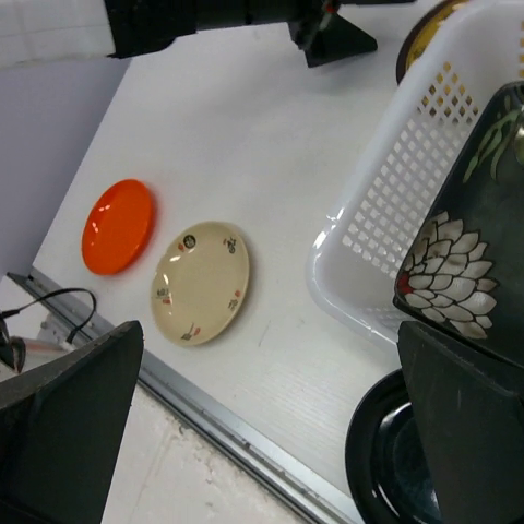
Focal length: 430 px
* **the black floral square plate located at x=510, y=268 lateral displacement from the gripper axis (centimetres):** 16.4 to the right
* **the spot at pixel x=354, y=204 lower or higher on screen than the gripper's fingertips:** higher
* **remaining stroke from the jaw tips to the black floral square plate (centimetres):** 10.9
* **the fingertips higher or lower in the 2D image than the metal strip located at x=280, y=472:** higher
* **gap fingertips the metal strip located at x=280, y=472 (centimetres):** 29.8
